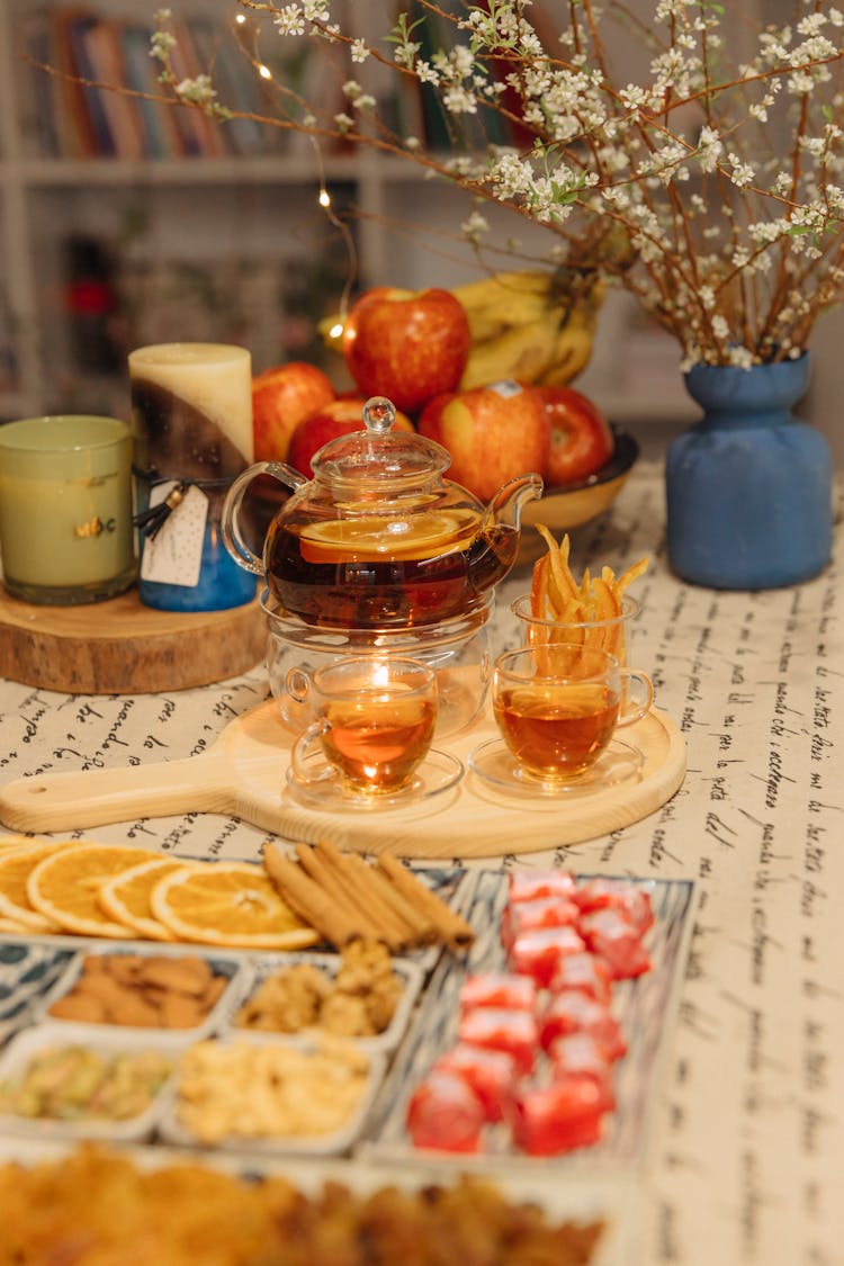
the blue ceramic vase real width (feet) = 0.4
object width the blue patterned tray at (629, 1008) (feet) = 0.5
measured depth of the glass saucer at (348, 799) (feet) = 4.3
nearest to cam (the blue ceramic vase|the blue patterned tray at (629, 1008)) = blue patterned tray
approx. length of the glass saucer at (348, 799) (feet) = 0.3
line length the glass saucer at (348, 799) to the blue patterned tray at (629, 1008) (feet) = 0.8
